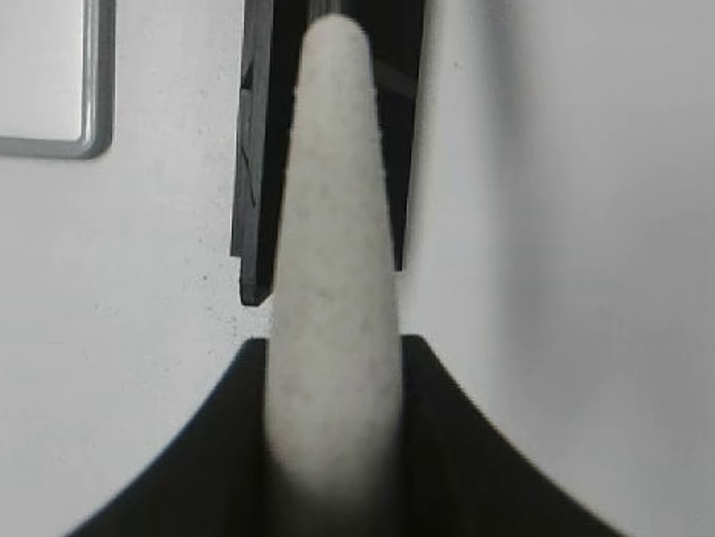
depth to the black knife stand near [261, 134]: 20.6 cm
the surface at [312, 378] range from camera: 9.2 cm
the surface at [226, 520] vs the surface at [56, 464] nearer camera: the surface at [226, 520]
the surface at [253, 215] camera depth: 21.3 cm
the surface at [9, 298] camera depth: 35.3 cm
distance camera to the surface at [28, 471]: 36.6 cm
